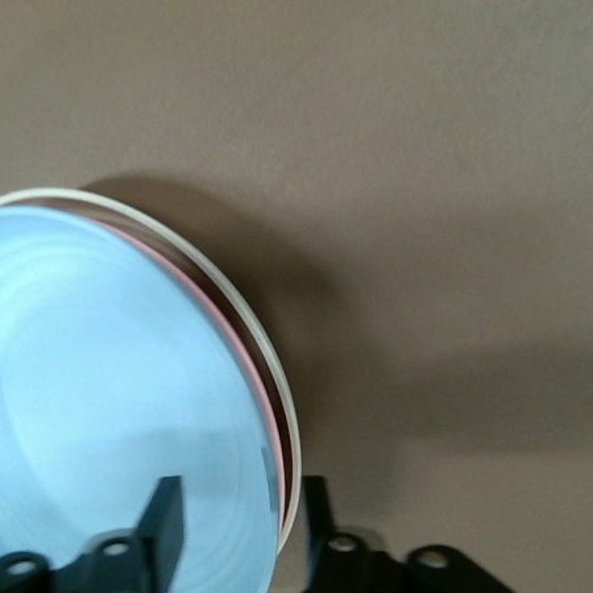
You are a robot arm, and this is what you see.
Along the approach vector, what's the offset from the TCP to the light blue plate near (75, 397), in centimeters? 5.5 centimeters
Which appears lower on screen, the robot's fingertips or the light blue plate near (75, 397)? the robot's fingertips
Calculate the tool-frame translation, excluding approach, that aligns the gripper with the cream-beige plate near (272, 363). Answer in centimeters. right: 1.0 centimeters, then up: 4.1 centimeters
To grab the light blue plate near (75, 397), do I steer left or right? left
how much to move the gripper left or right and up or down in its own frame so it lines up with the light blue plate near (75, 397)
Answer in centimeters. left: 7.3 centimeters, then up: 2.0 centimeters
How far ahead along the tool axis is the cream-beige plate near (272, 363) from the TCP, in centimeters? 2.4 centimeters
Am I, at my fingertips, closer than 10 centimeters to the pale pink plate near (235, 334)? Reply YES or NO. YES
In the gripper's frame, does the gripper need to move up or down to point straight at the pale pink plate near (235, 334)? up
